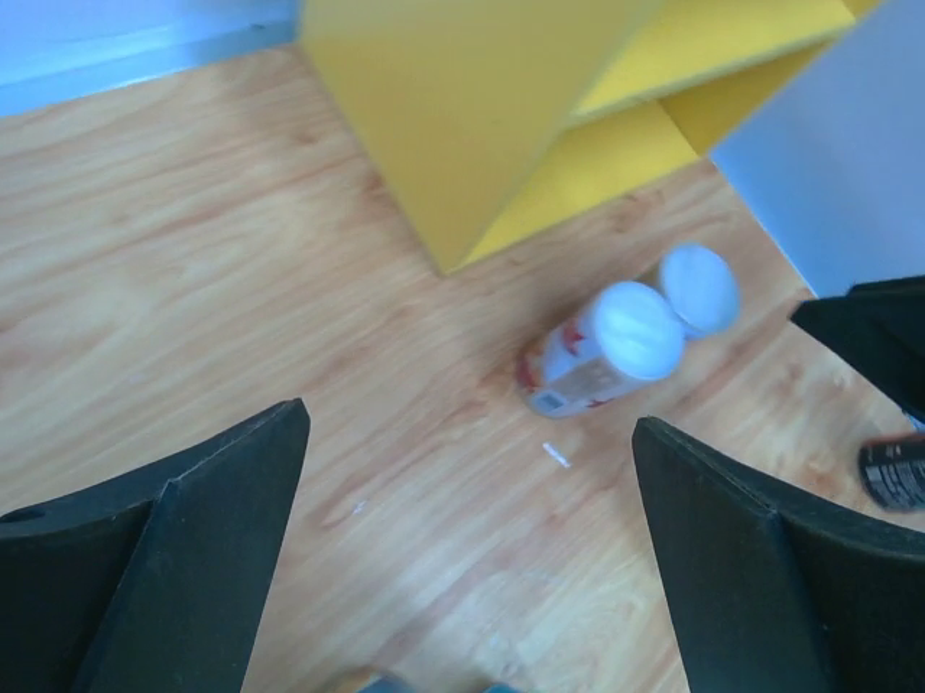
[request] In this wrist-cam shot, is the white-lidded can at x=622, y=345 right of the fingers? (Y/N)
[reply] Y
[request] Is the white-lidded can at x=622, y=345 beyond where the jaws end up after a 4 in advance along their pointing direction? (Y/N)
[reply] Y
